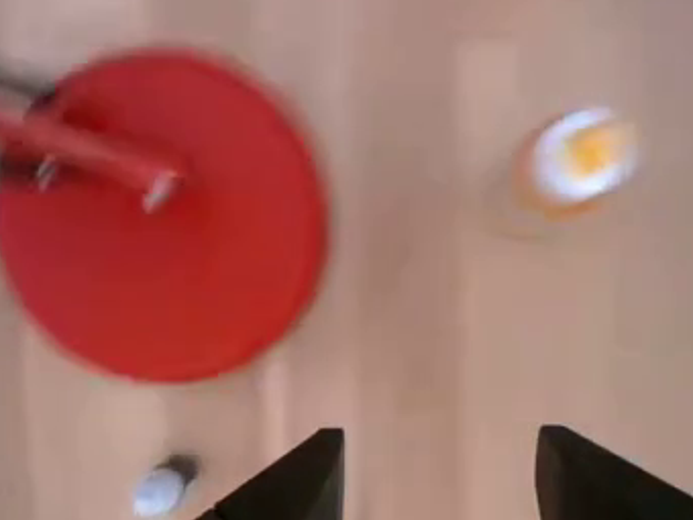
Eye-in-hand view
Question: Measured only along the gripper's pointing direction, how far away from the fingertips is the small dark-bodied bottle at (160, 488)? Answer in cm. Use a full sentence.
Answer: Projected onto the approach axis, the distance from the fingertips to the small dark-bodied bottle at (160, 488) comes to 15.9 cm.

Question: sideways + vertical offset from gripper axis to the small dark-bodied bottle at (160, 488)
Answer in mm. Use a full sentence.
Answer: The sideways and vertical offset from the gripper's axis to the small dark-bodied bottle at (160, 488) is 113 mm left and 109 mm down.

